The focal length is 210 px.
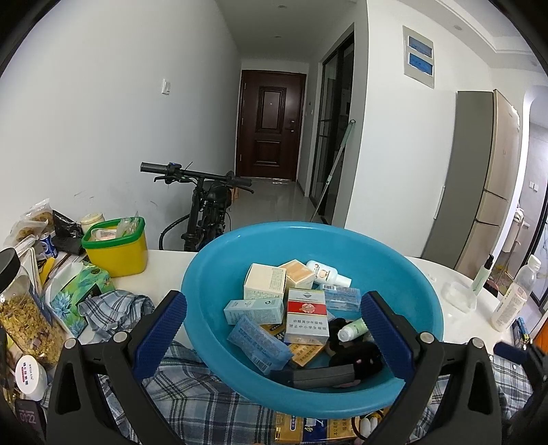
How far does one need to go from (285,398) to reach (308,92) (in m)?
3.943

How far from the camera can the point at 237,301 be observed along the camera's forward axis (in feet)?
0.953

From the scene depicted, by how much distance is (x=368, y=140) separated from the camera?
1.268 metres

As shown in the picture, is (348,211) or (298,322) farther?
(348,211)

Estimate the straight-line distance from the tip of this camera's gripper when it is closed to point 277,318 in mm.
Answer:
150

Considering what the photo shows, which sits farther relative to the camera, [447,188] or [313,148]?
[313,148]

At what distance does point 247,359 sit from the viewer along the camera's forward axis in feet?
0.739

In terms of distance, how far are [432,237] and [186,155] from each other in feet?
7.406

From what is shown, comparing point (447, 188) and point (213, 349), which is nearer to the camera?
point (213, 349)

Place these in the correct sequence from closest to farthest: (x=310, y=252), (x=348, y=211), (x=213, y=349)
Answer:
(x=213, y=349) < (x=310, y=252) < (x=348, y=211)

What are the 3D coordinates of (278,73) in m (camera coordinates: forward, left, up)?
(3.103, -0.099, 2.909)

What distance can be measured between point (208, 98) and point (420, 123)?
1907mm

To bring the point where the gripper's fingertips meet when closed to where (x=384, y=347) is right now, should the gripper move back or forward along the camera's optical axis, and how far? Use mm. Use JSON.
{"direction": "back", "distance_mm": 54}

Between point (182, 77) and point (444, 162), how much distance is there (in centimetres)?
214.8

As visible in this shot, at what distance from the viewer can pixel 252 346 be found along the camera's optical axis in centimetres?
22.3

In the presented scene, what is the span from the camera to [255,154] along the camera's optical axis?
3.843m

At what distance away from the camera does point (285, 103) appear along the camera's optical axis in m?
3.386

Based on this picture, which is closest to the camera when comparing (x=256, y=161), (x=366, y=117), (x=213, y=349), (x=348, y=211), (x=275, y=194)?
(x=213, y=349)

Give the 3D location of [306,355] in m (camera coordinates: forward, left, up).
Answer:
(0.226, -0.041, -0.156)

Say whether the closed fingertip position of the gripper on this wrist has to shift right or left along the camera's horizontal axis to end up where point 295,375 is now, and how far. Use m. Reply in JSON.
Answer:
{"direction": "right", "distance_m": 0.020}

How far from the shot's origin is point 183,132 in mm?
1310

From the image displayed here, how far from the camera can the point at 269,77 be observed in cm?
314.2

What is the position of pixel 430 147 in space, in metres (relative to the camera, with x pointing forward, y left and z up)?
(1.242, -1.259, 0.666)

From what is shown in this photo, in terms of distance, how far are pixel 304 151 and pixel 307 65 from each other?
5.813 ft

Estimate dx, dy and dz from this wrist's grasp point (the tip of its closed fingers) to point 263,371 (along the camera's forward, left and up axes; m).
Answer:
(0.075, 0.011, -0.130)

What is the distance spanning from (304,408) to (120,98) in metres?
1.034

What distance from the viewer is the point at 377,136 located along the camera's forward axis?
124.9 cm
